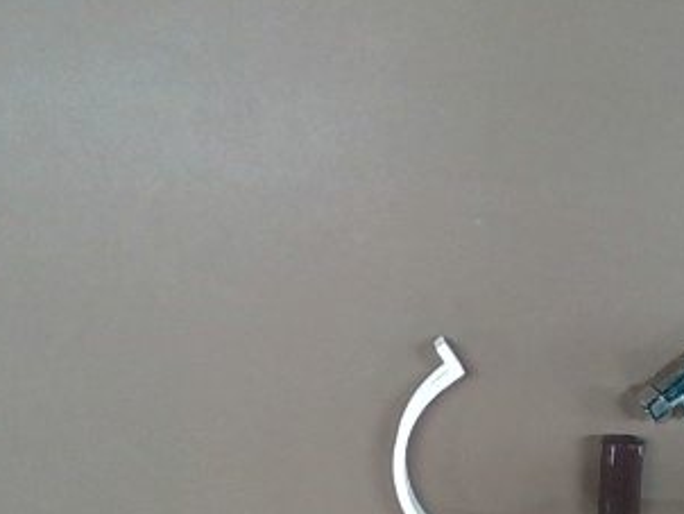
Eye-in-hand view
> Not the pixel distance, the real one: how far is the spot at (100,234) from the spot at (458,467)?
Around 30.0 cm.
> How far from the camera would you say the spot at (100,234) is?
Around 63.4 cm.
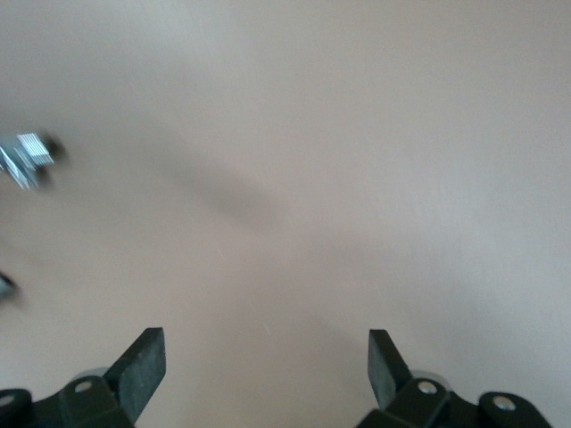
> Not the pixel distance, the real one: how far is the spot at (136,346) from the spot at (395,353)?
Around 9.8 cm.
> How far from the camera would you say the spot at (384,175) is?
Around 29.3 cm.
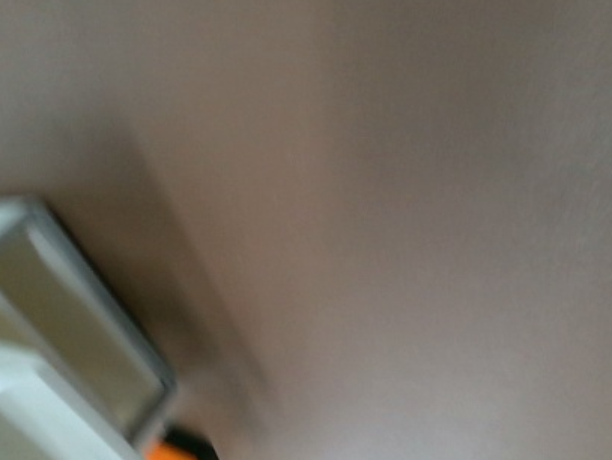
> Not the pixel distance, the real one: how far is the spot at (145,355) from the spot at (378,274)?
Around 36.3 cm.
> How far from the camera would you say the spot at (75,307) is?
Around 62.4 cm.
